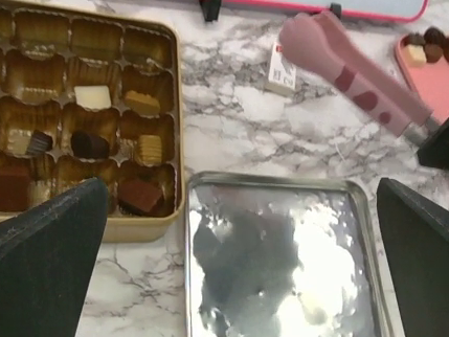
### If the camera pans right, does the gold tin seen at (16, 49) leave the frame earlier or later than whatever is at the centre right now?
earlier

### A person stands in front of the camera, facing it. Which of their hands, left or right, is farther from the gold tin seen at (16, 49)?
left

